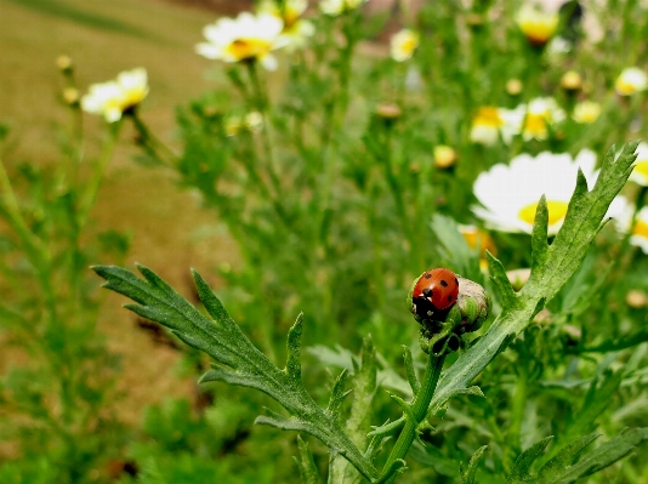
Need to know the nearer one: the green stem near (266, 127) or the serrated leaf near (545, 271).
The nearer to the camera, of the green stem near (266, 127) and the serrated leaf near (545, 271), is the serrated leaf.
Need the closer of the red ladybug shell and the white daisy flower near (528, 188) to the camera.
In the comparison between the red ladybug shell and the white daisy flower near (528, 188), the closer to the camera is the red ladybug shell.
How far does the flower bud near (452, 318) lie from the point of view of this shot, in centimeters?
The flower bud near (452, 318) has a depth from the camera of 12.5 cm.
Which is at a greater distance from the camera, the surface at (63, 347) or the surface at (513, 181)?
Seen from the camera, of the surface at (63, 347) and the surface at (513, 181) the further one is the surface at (63, 347).
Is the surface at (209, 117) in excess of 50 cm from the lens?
No
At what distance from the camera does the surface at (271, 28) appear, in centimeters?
From the viewpoint of this photo, the surface at (271, 28) is 31.6 cm away.
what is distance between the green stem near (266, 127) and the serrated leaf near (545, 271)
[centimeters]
From the green stem near (266, 127) to the serrated leaf near (545, 271) it is 18.0 cm.
